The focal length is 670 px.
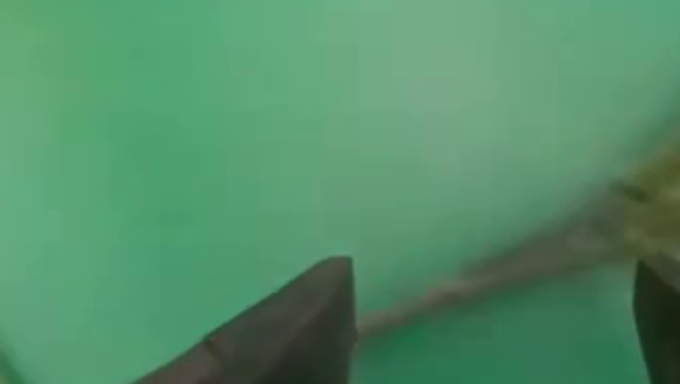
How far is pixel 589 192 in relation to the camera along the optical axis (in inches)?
5.47

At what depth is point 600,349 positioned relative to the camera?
5.27 inches

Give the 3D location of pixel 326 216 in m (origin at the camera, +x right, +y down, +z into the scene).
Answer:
(-0.002, 0.005, 0.149)

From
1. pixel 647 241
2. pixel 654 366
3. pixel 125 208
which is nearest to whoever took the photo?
pixel 654 366

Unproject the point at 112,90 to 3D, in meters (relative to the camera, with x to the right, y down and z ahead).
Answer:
(-0.052, -0.024, 0.163)

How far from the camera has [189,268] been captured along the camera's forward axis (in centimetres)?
15.3

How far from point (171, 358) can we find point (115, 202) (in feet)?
0.122

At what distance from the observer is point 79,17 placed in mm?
167

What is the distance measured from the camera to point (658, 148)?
138 millimetres

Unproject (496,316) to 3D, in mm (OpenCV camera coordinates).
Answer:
(33, 26, 139)

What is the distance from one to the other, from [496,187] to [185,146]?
0.231 feet

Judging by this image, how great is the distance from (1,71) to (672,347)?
157 mm

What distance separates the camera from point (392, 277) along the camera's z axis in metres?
0.144

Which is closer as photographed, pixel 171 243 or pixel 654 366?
pixel 654 366

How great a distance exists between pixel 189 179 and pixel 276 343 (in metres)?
0.086

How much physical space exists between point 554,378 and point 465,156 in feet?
0.165

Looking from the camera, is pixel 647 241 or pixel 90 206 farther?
pixel 90 206

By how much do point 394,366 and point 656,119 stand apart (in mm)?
77

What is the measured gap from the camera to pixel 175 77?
16.0 centimetres

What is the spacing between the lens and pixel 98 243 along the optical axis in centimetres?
15.7

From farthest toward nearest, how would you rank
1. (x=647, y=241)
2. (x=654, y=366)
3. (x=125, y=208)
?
(x=125, y=208), (x=647, y=241), (x=654, y=366)

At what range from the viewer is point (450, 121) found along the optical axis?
14.7 cm

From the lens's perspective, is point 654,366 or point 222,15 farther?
point 222,15
